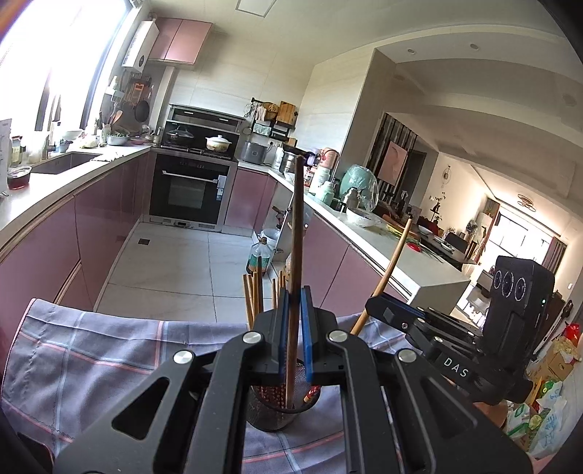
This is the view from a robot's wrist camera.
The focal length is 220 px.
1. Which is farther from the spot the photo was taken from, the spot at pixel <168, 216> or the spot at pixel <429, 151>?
The spot at pixel <429, 151>
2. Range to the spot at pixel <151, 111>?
Approximately 6.1 ft
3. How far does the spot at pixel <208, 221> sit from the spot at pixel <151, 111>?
Approximately 4.9 ft
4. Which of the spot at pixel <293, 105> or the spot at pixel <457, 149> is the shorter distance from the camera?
The spot at pixel <293, 105>
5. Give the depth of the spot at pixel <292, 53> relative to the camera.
Approximately 6.8 ft
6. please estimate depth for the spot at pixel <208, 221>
Approximately 7.4 ft
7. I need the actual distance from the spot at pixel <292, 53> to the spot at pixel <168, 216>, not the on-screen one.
Approximately 7.9 ft
